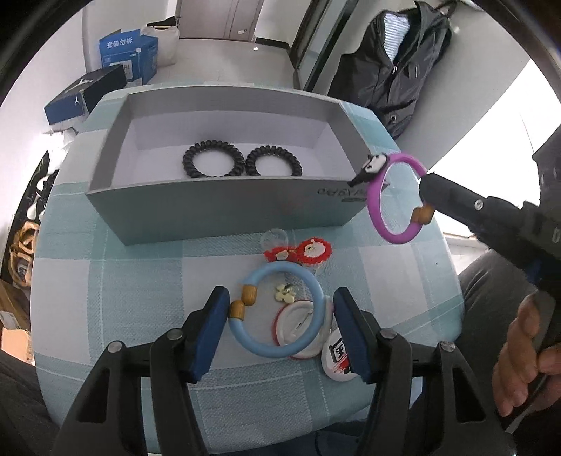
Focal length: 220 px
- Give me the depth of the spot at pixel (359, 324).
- The camera is 8.1 centimetres from the spot at pixel (359, 324).
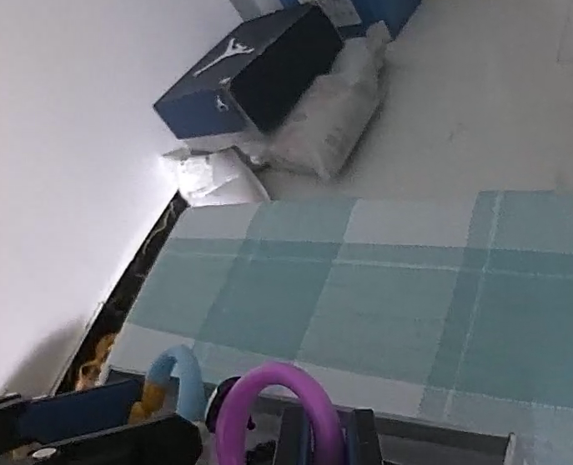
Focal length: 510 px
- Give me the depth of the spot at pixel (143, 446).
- The camera is 13.7 centimetres from the spot at pixel (143, 446).
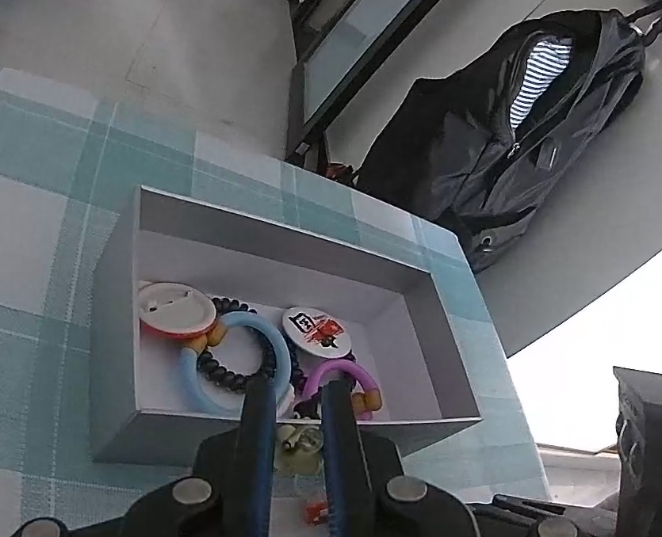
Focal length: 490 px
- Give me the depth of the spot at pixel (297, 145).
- The camera is 118.4 centimetres from the spot at pixel (297, 145).
